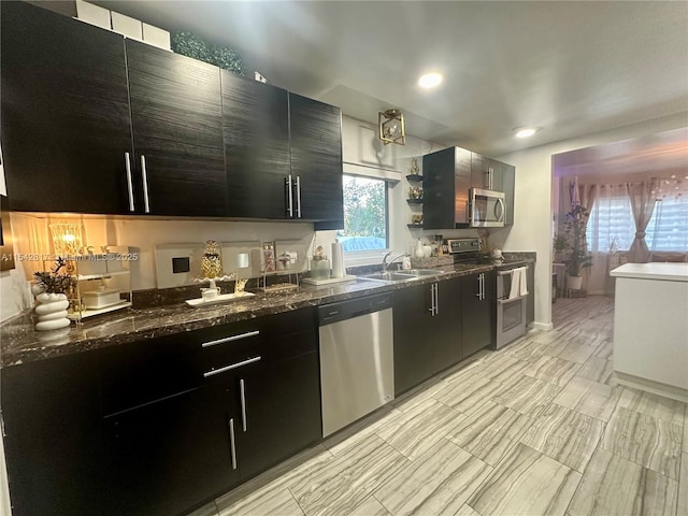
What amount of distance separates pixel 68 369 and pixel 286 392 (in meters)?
0.91

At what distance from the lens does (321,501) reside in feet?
4.29

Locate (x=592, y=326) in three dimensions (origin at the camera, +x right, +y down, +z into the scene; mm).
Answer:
(3492, 958, 3650)

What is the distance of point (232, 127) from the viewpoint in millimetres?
1472

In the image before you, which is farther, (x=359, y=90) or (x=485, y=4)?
(x=359, y=90)

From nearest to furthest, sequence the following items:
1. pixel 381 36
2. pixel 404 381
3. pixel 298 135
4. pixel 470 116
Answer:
1. pixel 381 36
2. pixel 298 135
3. pixel 404 381
4. pixel 470 116

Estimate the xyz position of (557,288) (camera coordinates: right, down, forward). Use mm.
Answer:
(4498, 646, 5484)

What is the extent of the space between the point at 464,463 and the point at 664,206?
6.40 metres

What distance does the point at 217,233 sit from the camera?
1.78 meters

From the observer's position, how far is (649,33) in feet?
4.88

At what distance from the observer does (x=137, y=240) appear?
151 cm

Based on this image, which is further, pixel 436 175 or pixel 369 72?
pixel 436 175

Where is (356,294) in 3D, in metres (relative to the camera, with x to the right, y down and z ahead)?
(0.08, 0.24, 1.71)

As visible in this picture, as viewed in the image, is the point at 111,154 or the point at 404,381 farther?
the point at 404,381

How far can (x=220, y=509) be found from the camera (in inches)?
50.3

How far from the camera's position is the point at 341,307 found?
166cm

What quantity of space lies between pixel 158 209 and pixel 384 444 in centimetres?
189

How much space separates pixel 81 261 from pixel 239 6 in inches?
56.6

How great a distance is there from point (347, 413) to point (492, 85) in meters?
2.61

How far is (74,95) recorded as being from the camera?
109cm

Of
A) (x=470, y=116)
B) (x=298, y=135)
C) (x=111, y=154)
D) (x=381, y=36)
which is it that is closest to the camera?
(x=111, y=154)

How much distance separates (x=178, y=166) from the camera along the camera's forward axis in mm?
1329

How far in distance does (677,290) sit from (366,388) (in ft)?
8.10
